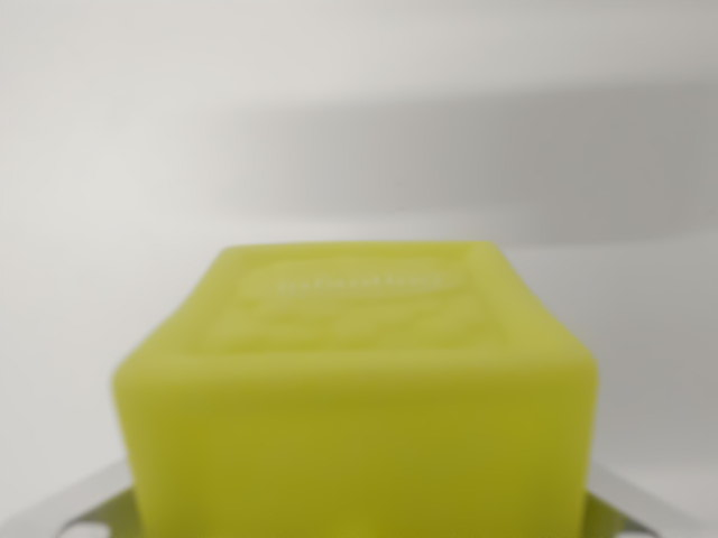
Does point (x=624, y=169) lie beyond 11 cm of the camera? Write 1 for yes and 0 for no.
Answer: 1
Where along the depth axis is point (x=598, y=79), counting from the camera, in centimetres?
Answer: 22.9 cm
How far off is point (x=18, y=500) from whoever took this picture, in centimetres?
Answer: 28.7 cm
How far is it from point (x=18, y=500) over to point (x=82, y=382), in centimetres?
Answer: 7.8 cm
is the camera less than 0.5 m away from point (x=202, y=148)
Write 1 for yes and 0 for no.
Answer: 1
